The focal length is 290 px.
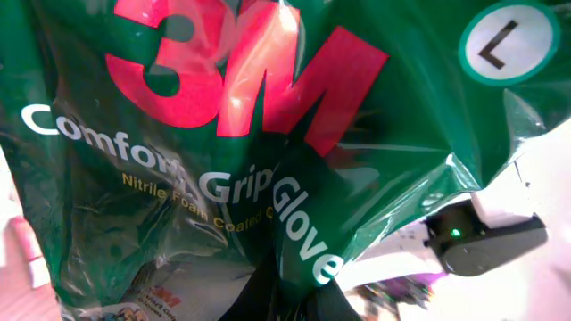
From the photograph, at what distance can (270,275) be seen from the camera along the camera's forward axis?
2.85 inches

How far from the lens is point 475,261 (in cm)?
37.4

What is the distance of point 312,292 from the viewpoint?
2.60 inches

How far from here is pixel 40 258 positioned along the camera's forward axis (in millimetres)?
281

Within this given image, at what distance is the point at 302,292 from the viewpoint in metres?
0.070

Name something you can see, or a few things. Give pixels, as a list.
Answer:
- pack (223, 134)

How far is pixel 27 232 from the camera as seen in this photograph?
27.5cm

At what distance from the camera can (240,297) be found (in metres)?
0.063

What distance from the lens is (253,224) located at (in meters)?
0.096
